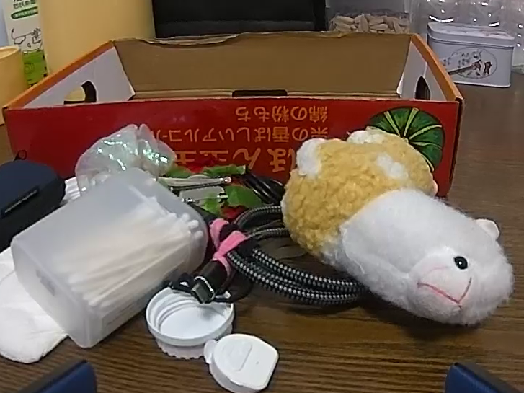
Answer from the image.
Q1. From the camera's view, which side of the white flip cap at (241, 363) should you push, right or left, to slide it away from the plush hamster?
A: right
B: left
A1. A: right

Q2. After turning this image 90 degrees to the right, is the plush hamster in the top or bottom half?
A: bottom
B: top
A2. A: bottom

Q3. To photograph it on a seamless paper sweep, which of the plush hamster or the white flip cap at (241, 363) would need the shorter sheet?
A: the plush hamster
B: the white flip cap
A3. B: the white flip cap

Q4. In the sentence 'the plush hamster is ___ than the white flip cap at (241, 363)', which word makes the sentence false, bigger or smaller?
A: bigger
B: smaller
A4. B: smaller

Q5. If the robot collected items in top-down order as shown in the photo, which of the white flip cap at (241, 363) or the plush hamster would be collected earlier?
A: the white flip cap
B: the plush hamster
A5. B: the plush hamster

